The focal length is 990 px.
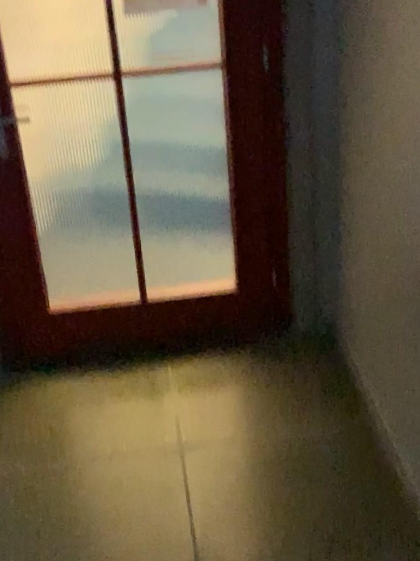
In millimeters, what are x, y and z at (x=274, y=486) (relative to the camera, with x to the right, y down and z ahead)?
(207, 662, 3159)

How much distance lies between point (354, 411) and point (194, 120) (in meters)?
1.20

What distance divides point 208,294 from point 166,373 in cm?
37

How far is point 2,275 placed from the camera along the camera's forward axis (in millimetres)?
3809

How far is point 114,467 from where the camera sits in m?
3.32

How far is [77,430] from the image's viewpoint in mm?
3536

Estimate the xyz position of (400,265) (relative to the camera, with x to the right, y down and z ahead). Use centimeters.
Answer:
(55, -4, 289)

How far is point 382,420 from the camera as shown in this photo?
129 inches

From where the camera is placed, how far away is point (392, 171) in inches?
114

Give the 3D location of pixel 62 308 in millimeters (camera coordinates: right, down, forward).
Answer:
(-575, 109, 3902)

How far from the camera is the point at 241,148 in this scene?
369 cm

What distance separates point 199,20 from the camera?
351cm

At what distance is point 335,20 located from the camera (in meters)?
3.32

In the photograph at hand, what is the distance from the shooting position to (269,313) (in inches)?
157
